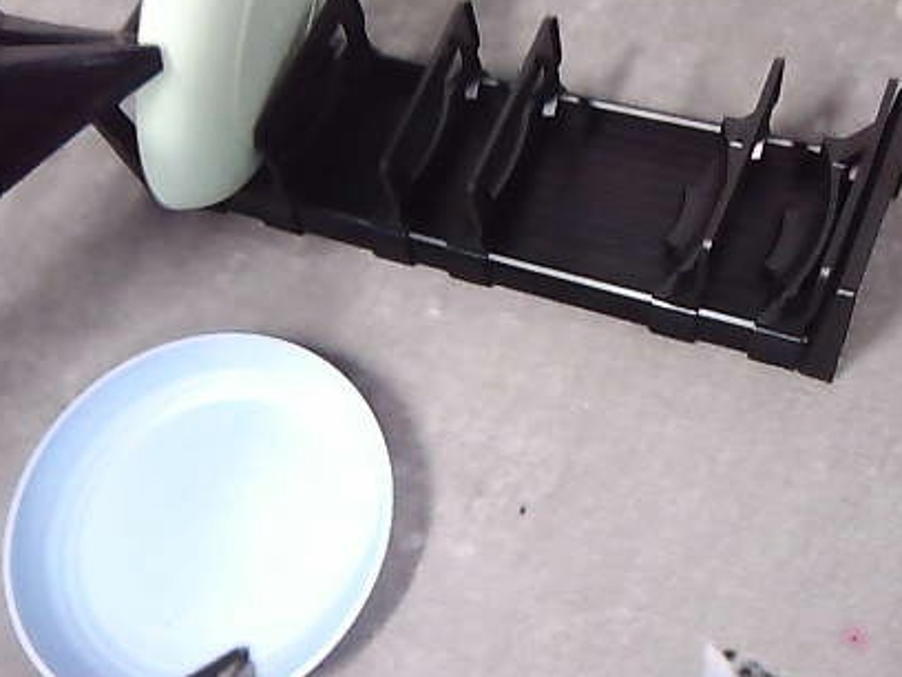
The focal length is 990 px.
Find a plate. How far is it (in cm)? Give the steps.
Position in the image: (204, 505)
Edge pixels: (5, 541), (392, 501)
Size in pixels = √((392 − 5)² + (541 − 501)²) = 389 px
True size ≈ 19.1 cm
Depth = focal length × true size / size in pixels = 990 × 19.1 / 389 = 48.6 cm
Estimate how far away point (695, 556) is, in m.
0.458
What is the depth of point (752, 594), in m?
0.448
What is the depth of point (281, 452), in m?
0.515
